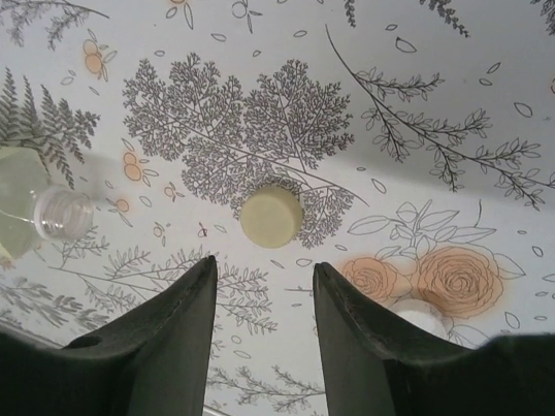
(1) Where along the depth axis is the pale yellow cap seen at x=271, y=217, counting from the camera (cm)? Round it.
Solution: 20 centimeters.
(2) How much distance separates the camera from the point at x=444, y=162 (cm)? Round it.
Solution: 17 centimeters.
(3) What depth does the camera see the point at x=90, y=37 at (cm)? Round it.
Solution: 21 centimeters.
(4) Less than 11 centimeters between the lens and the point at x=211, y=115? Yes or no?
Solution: No.
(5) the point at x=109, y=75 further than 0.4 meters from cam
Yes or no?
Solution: No.
